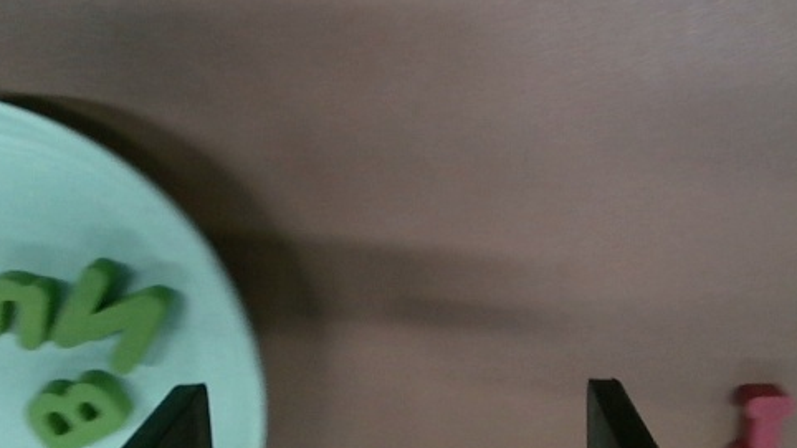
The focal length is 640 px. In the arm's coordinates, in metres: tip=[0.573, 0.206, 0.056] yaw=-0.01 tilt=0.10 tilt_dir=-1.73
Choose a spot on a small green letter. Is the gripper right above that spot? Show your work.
Small green letter: pixel (25, 296)
Spot straight below the gripper: (411, 290)
Gap right in the picture ≈ -0.127 m
Gap up in the picture ≈ 0.004 m
Picture right, in the arm's axes = (cos(yaw), sin(yaw)) = (cos(-0.01), sin(-0.01)) = (1.000, -0.010)
Picture up, in the arm's axes = (-sin(yaw), cos(yaw)) = (0.010, 1.000)
Move = gap right × picture right + gap up × picture up = -0.127 × (1.000, -0.010) + 0.004 × (0.010, 1.000) = (-0.127, 0.005) m
Target = tip + move = (0.573, 0.206) + (-0.127, 0.005) = (0.446, 0.211) m
Distance to move = √((-0.127)² + 0.005²) = 0.127 m
Lined up (within 0.02 m)? 0.127 ≥ 0.02, so no
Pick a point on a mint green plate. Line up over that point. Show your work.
Mint green plate: pixel (10, 189)
Spot straight below the gripper: (411, 290)
Gap right in the picture ≈ -0.132 m
Gap up in the picture ≈ 0.039 m
Picture right, in the arm's axes = (cos(yaw), sin(yaw)) = (cos(-0.01), sin(-0.01)) = (1.000, -0.010)
Picture up, in the arm's axes = (-sin(yaw), cos(yaw)) = (0.010, 1.000)
Move = gap right × picture right + gap up × picture up = -0.132 × (1.000, -0.010) + 0.039 × (0.010, 1.000) = (-0.132, 0.040) m
Target = tip + move = (0.573, 0.206) + (-0.132, 0.040) = (0.441, 0.246) m
Distance to move = √((-0.132)² + 0.040²) = 0.138 m
Already lined up (within 0.02 m)? 0.138 ≥ 0.02, so no
